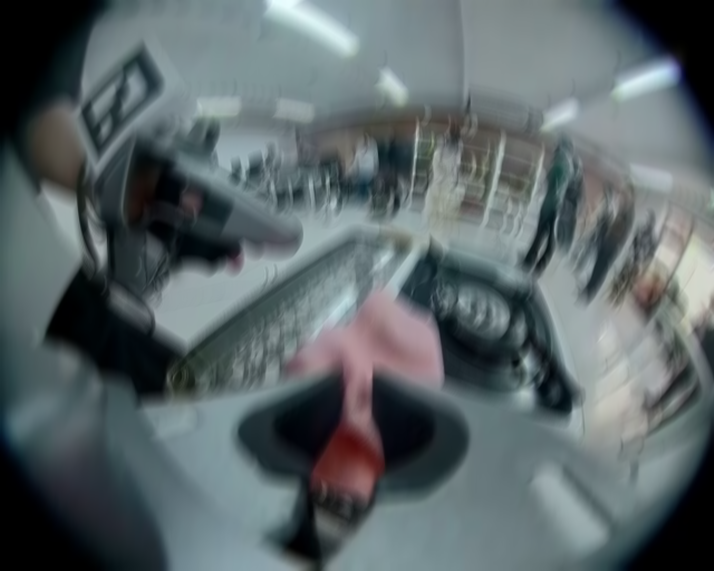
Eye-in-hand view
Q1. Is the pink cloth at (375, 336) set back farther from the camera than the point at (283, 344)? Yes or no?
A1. No

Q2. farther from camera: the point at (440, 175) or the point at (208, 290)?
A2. The point at (440, 175)

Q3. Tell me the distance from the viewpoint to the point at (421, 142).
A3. 3.160 metres

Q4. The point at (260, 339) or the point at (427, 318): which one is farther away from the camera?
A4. The point at (260, 339)

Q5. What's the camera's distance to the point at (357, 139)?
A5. 3.741 metres

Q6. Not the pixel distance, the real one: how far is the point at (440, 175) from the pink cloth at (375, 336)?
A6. 3.103 metres

